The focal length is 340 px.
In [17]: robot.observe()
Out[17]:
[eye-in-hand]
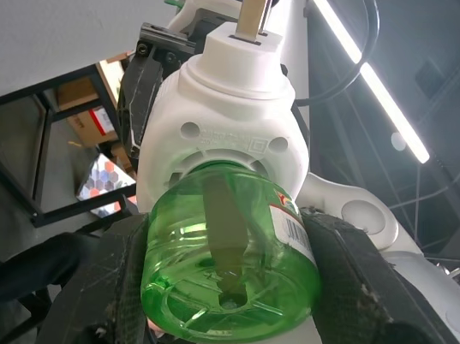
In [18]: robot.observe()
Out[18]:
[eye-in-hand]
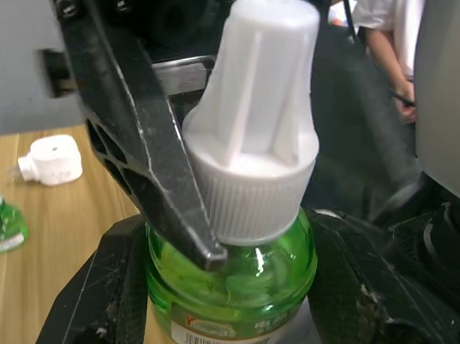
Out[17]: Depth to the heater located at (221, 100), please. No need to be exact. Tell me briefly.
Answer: Roughly 0.09 meters from the viewpoint.
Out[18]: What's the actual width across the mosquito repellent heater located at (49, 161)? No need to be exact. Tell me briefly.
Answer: Close to 0.07 meters.
